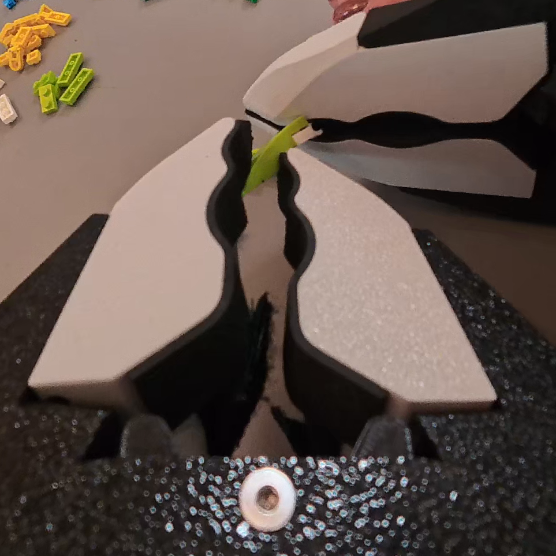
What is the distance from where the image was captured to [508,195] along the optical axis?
13.8 centimetres

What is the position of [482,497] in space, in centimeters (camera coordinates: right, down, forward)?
(2.2, 2.2, 5.7)

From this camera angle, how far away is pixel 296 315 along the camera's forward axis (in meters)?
0.08

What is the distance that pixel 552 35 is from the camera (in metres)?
0.09

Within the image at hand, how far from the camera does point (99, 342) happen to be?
0.239ft

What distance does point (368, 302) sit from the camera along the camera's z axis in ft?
0.26

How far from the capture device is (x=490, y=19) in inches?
3.49

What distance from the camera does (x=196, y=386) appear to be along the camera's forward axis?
0.242 feet

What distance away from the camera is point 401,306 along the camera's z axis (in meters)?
0.08

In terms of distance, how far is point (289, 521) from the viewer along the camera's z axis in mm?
56
